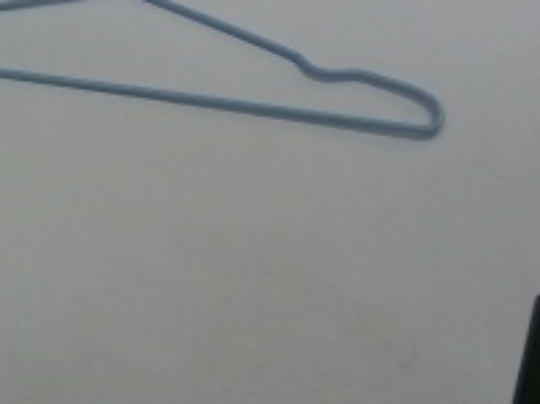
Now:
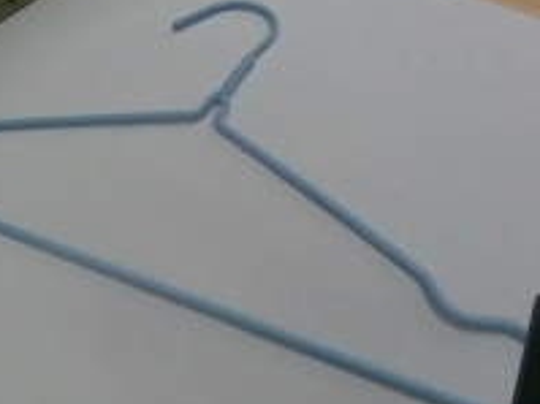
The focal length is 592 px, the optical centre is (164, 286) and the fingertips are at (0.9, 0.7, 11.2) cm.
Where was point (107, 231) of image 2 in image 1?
[58, 63]
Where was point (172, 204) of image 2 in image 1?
[107, 42]
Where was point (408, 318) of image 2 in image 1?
[285, 82]
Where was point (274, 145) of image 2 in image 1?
[183, 0]
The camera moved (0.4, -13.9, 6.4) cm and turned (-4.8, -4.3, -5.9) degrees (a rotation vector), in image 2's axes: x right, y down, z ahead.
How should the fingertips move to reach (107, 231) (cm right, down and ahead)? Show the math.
Match in image 1: (58, 63)
Lens distortion: small
With the camera's turn undone = (58, 63) rotated by (4.8, 4.3, 5.9) degrees = (127, -1)
Parallax in y = -1 − 231 = -232 px
Pixels from centre = -1 − 286 = -287 px
Depth = (focal length × move down − pixels from centre × move ahead) / parallax = (592 × (-13.9) − (-287) × 6.4) / (-232) = (-8228.8 − (-1836.8)) / (-232) = -6392 / (-232) = 27.6 cm
Right of the camera = (x − centre x) × depth / focal length = (107 − 164) × 27.6 / 592 = -2.7 cm
Down from the camera = (y − centre y) × depth / focal length = (231 − 286) × 27.6 / 592 = -2.6 cm
Offset = (right, down, depth) − fingertips = (-2.7, -2.6, 27.6) − (0.9, 0.7, 11.2) = (-3.6, -3.3, 16.4) cm
Is that point where the fingertips would close? no
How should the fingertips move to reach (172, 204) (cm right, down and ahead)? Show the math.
Match in image 1: (107, 42)
Lens distortion: small
With the camera's turn undone = (107, 42) rotated by (4.8, 4.3, 5.9) degrees = (179, -20)
Parallax in y = -20 − 204 = -224 px
Pixels from centre = -20 − 286 = -306 px
Depth = (focal length × move down − pixels from centre × move ahead) / parallax = (592 × (-13.9) − (-306) × 6.4) / (-224) = (-8228.8 − (-1958.4)) / (-224) = -6270.4 / (-224) = 28.0 cm
Right of the camera = (x − centre x) × depth / focal length = (172 − 164) × 28.0 / 592 = 0.4 cm
Down from the camera = (y − centre y) × depth / focal length = (204 − 286) × 28.0 / 592 = -3.9 cm
Offset = (right, down, depth) − fingertips = (0.4, -3.9, 28.0) − (0.9, 0.7, 11.2) = (-0.5, -4.6, 16.8) cm
Is that point where the fingertips would close? no
